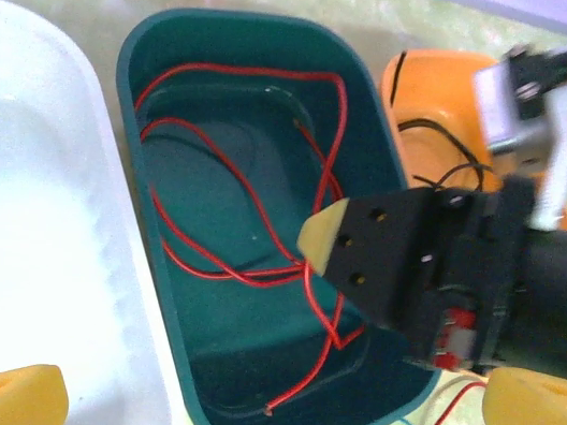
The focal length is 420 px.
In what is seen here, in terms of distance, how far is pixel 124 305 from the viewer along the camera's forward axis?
207 mm

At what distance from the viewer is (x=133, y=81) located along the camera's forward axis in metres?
0.231

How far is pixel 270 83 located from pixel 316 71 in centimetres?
3.5

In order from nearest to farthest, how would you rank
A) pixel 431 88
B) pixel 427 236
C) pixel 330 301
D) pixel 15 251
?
1. pixel 427 236
2. pixel 15 251
3. pixel 330 301
4. pixel 431 88

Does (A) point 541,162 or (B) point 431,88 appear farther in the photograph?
(B) point 431,88

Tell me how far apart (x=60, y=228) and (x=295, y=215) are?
152 millimetres

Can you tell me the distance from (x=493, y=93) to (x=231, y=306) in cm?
18.2

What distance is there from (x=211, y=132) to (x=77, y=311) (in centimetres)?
14.2

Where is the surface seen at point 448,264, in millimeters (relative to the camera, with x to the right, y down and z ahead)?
(53, 17, 135)

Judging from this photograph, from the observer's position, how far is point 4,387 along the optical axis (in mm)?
73

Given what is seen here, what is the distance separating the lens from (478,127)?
1.296 ft

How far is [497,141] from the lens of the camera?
0.563 ft

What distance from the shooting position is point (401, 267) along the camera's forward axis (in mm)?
165

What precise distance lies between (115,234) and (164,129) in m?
0.098

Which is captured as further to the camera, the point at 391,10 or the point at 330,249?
the point at 391,10

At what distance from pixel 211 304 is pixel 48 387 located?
0.575 ft

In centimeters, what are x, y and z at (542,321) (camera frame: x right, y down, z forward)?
(8.3, 3.5, 13.6)

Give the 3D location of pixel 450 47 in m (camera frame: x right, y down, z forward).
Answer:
(0.174, -0.171, 0.450)

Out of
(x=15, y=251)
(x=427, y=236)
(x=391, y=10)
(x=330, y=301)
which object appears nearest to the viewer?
(x=427, y=236)

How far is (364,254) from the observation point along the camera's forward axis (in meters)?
0.174

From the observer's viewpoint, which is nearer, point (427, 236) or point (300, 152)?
point (427, 236)

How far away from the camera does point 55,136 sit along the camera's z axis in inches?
9.24

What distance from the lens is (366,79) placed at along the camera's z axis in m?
0.282
